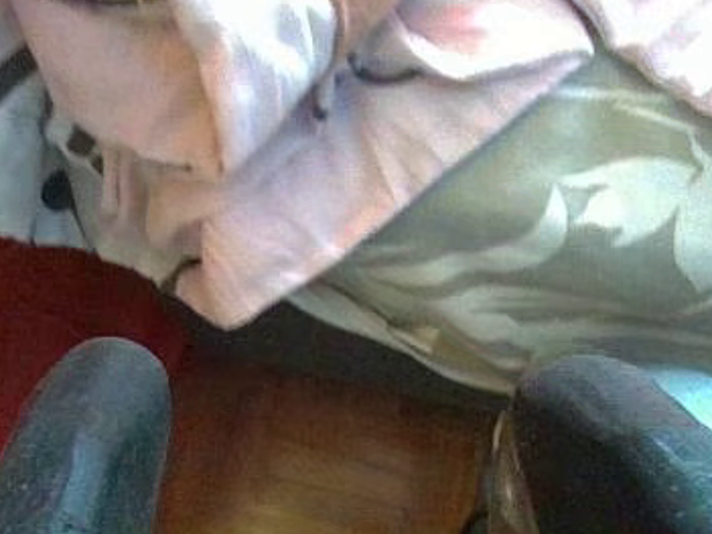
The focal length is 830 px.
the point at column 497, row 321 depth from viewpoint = 16 in
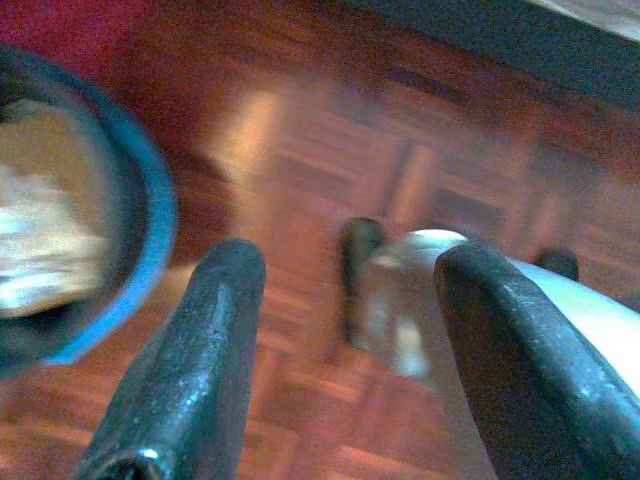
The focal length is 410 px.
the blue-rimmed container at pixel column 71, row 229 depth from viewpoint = 17 in
